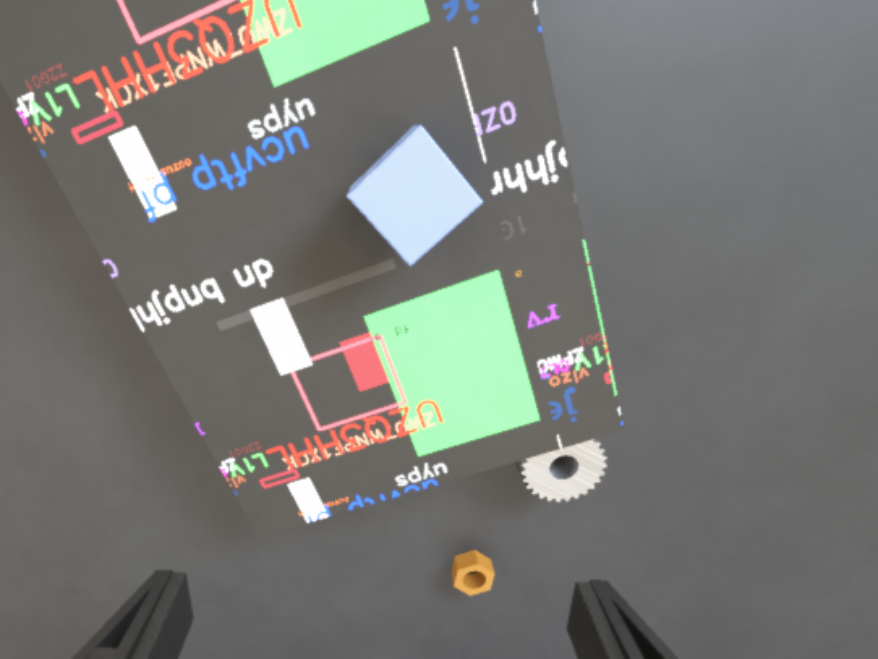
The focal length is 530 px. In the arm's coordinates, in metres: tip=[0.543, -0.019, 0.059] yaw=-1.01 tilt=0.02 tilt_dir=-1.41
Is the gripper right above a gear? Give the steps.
Gear: pixel (564, 470)
Spot straight below the gripper: (374, 330)
Gap right in the image ≈ 0.087 m
Gap up in the image ≈ -0.074 m
Image right, in the arm's axes = (cos(yaw), sin(yaw)) = (cos(-1.01), sin(-1.01)) = (0.532, -0.847)
Image up, in the arm's axes = (-sin(yaw), cos(yaw)) = (0.847, 0.532)
Move = gap right · image right + gap up · image up = 0.087 · (0.532, -0.847) + (-0.074) · (0.847, 0.532) = (-0.016, -0.113) m
Target = tip + move = (0.543, -0.019) + (-0.016, -0.113) = (0.527, -0.132) m
Length of the move = √((-0.016)² + (-0.113)²) = 0.114 m
Lined up (within 0.02 m)? 0.114 ≥ 0.02, so no
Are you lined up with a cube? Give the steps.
Cube: pixel (413, 195)
Spot straight below the gripper: (374, 330)
Gap right in the image ≈ 0.010 m
Gap up in the image ≈ 0.052 m
Image right, in the arm's axes = (cos(yaw), sin(yaw)) = (cos(-1.01), sin(-1.01)) = (0.532, -0.847)
Image up, in the arm's axes = (-sin(yaw), cos(yaw)) = (0.847, 0.532)
Move = gap right · image right + gap up · image up = 0.010 · (0.532, -0.847) + 0.052 · (0.847, 0.532) = (0.049, 0.019) m
Target = tip + move = (0.543, -0.019) + (0.049, 0.019) = (0.592, 0.000) m
Length of the move = √(0.049² + 0.019²) = 0.053 m
Lined up (within 0.02 m)? 0.053 ≥ 0.02, so no
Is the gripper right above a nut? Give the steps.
Nut: pixel (473, 578)
Spot straight below the gripper: (374, 330)
Gap right in the image ≈ 0.054 m
Gap up in the image ≈ -0.152 m
Image right, in the arm's axes = (cos(yaw), sin(yaw)) = (cos(-1.01), sin(-1.01)) = (0.532, -0.847)
Image up, in the arm's axes = (-sin(yaw), cos(yaw)) = (0.847, 0.532)
Move = gap right · image right + gap up · image up = 0.054 · (0.532, -0.847) + (-0.152) · (0.847, 0.532) = (-0.100, -0.127) m
Target = tip + move = (0.543, -0.019) + (-0.100, -0.127) = (0.443, -0.146) m
Length of the move = √((-0.100)² + (-0.127)²) = 0.162 m
Lined up (within 0.02 m)? 0.162 ≥ 0.02, so no
